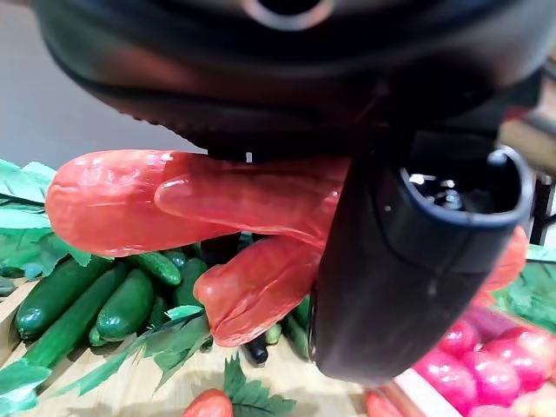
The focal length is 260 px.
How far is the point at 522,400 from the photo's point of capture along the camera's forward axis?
10.02 inches

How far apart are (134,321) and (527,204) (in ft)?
1.100

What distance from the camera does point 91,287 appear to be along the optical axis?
12.31 inches

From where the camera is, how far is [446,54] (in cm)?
4.2

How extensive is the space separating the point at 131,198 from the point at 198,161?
22 mm

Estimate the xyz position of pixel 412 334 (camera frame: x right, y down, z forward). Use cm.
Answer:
(2.8, 2.7, 6.2)

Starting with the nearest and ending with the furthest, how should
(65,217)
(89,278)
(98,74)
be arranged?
1. (98,74)
2. (65,217)
3. (89,278)

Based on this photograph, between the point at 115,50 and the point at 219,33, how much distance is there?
18mm

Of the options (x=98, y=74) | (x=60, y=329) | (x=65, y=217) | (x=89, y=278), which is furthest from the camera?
(x=89, y=278)

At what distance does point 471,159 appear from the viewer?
51 mm

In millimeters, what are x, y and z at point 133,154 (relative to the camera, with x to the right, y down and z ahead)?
(-50, -20, 82)

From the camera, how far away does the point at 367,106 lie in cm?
5.0

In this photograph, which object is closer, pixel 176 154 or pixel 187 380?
pixel 176 154

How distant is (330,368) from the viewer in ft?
0.271

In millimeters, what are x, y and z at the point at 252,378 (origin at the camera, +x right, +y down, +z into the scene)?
(-44, 175, 287)

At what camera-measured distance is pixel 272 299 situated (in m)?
0.088

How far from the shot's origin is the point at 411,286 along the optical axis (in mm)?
53

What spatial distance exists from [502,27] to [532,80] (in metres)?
0.014

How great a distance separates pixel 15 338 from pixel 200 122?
1.126 feet

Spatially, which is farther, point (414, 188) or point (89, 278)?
point (89, 278)

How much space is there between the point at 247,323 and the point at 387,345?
1.86 inches

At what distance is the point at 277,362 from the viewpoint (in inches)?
12.36

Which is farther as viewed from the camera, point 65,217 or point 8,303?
point 8,303
